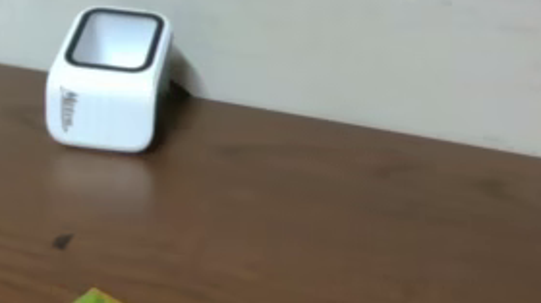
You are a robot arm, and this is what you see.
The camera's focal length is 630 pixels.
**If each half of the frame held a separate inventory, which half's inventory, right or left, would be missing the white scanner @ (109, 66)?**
right

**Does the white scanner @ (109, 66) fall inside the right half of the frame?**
no

